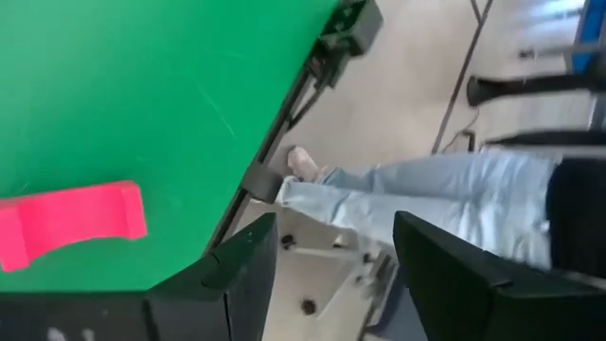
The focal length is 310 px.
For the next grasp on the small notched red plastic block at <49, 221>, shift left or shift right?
left

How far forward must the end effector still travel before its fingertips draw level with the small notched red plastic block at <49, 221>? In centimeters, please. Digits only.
4.1

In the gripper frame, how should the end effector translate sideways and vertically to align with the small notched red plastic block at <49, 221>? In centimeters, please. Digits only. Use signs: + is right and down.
-14.1, 2.1

